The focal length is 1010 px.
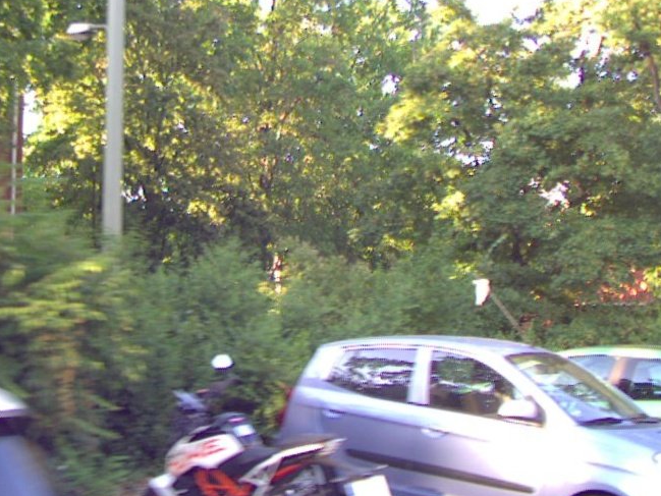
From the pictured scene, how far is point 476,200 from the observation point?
18.2m

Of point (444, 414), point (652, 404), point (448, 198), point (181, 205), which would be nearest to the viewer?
point (444, 414)

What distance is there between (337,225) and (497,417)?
93.6 ft

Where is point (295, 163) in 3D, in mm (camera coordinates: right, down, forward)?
(-1144, -2416, 31457)

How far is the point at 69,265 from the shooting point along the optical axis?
6.78 meters

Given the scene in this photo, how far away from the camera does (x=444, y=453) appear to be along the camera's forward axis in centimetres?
756

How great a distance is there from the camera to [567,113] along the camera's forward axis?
54.4 feet

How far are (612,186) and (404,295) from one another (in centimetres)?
495

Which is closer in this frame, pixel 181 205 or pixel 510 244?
pixel 510 244

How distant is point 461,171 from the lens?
61.2ft

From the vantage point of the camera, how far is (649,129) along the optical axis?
17.8 metres

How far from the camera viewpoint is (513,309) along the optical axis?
52.0 feet

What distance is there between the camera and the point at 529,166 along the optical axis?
53.5 feet

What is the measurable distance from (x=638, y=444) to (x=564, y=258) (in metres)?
8.65

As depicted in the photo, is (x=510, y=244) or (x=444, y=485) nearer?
(x=444, y=485)

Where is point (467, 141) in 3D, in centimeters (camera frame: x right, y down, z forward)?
(194, -151, 1629)

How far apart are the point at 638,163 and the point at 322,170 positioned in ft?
51.0

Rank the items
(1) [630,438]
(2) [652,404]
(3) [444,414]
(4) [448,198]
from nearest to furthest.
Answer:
(1) [630,438], (3) [444,414], (2) [652,404], (4) [448,198]

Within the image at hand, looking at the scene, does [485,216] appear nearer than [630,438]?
No

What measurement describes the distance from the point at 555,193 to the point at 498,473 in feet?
31.7

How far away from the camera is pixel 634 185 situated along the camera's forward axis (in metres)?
16.9

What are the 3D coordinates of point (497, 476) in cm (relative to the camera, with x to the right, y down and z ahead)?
(112, 154, 735)

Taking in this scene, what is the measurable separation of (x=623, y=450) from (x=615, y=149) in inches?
382
